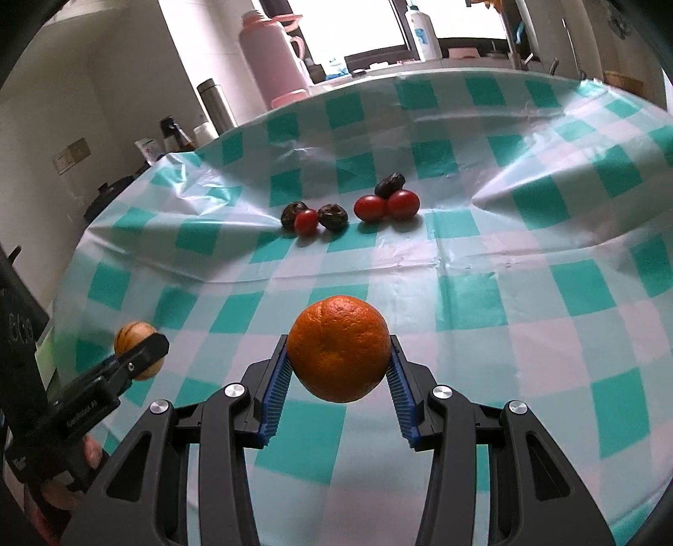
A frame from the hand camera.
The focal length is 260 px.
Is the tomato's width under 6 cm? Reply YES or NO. YES.
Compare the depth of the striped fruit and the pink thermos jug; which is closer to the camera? striped fruit
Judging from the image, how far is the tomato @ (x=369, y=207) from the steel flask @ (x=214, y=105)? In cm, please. 59.1
